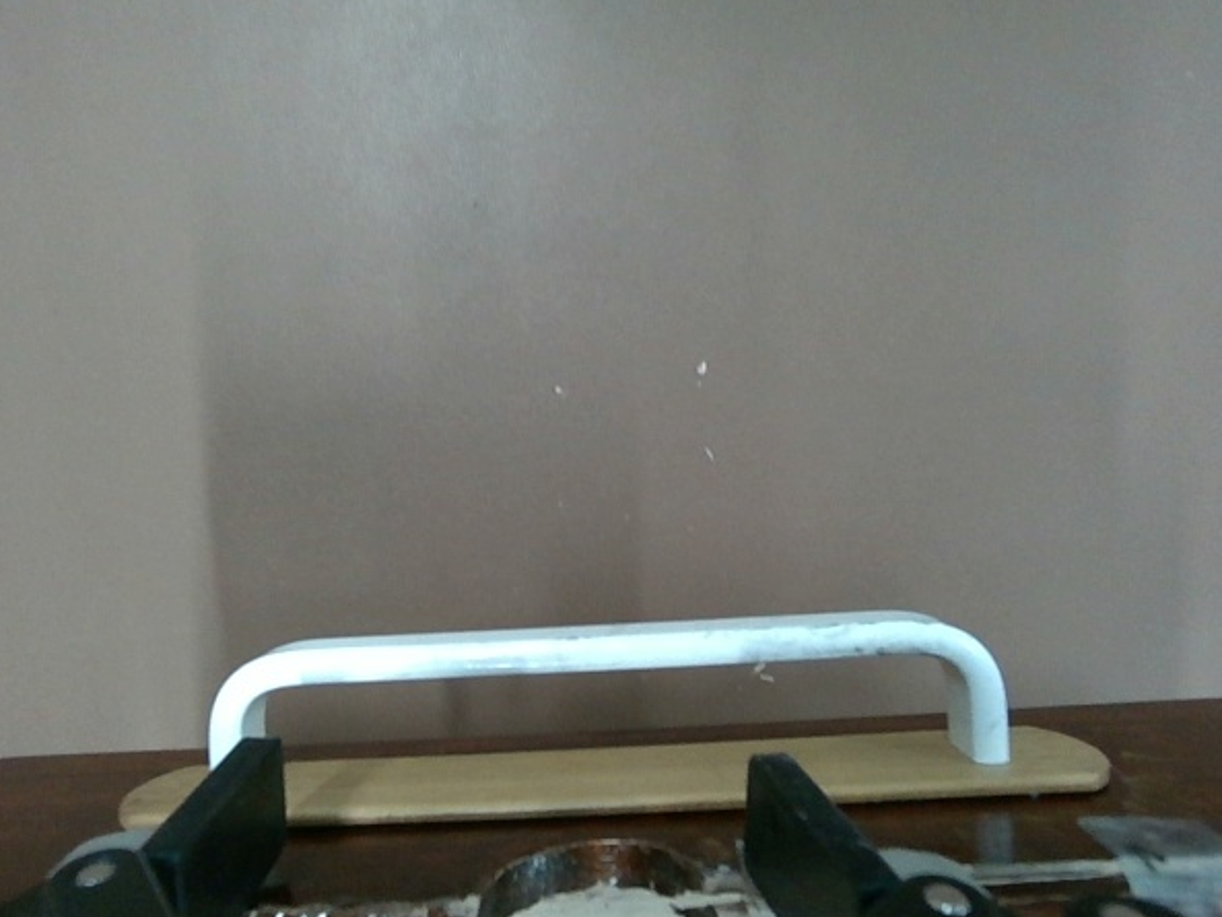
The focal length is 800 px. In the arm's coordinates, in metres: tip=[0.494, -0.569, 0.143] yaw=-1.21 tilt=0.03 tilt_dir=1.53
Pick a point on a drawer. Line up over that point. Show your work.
Drawer: pixel (604, 771)
Where the gripper would land: (555, 610)
Offset right in the picture ≈ 0.018 m
Offset up in the picture ≈ -0.006 m
Picture right, in the arm's axes = (cos(yaw), sin(yaw)) = (cos(-1.21), sin(-1.21)) = (0.353, -0.936)
Picture up, in the arm's axes = (-sin(yaw), cos(yaw)) = (0.936, 0.353)
Move = offset right * picture right + offset up * picture up = 0.018 * (0.353, -0.936) + (-0.006) * (0.936, 0.353) = (0.001, -0.019) m
Target = tip + move = (0.494, -0.569) + (0.001, -0.019) = (0.495, -0.588) m
Distance to move = sqrt(0.001^2 + (-0.019)^2) = 0.019 m
Already lined up (within 0.02 m)? 0.019 < 0.02, so yes
